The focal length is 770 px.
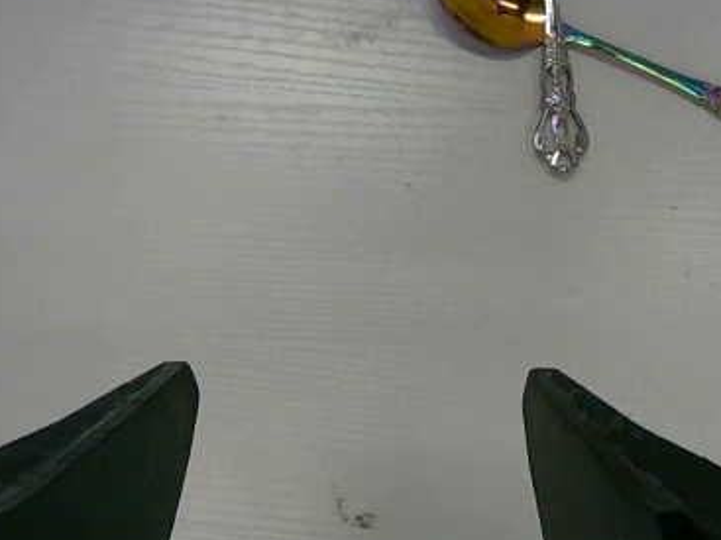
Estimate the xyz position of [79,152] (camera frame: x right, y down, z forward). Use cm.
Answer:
(-10.6, -4.5, 29.6)

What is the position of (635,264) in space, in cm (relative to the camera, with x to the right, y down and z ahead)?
(10.5, -0.2, 28.9)

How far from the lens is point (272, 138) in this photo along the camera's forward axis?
0.963ft

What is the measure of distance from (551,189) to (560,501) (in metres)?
0.19

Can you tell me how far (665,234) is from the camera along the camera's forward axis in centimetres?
28.8

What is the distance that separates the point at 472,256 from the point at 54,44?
0.584 feet

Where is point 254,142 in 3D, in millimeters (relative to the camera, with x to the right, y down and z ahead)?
(-40, -48, 294)

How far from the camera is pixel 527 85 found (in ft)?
0.95

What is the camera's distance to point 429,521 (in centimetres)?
29.1

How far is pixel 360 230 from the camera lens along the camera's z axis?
0.29 meters

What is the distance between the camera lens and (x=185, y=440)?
0.482ft

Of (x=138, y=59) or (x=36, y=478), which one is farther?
(x=138, y=59)

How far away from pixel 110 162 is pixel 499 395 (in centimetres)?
17.2

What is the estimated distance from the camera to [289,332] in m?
0.29

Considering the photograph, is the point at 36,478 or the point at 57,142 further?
the point at 57,142

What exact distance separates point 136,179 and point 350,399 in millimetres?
117

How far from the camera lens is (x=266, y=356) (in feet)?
0.96

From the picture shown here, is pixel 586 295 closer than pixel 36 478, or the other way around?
pixel 36 478

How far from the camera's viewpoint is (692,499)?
0.08m

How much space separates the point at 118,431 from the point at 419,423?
19.3 centimetres

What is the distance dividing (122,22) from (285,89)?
0.219 feet
